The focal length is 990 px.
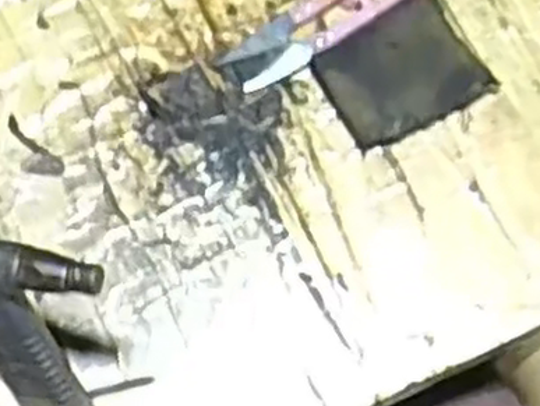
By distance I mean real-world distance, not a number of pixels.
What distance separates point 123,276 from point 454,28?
0.556ft

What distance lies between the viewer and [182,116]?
15.98 inches

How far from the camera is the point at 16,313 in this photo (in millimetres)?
317

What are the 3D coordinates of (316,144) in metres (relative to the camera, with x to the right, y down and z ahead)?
(0.019, -0.023, 0.402)

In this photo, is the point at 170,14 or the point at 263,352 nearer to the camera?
the point at 263,352

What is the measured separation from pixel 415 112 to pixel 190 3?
105 millimetres

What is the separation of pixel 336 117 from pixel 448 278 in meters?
0.08

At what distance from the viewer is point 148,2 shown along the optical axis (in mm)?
423

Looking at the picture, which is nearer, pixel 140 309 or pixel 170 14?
pixel 140 309

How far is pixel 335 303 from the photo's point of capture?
1.250ft

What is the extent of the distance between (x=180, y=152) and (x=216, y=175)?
0.058 feet

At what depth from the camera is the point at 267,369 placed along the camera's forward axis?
373 millimetres

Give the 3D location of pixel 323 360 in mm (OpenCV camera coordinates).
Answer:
(20, 60, 374)

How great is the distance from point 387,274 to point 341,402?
0.175 feet

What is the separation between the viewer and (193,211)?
39.4 cm

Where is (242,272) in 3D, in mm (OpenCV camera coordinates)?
(-11, 27, 386)

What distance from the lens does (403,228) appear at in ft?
1.29

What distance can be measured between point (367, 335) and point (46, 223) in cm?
13.4

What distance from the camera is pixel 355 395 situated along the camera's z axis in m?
0.37

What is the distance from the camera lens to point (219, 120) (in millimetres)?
405
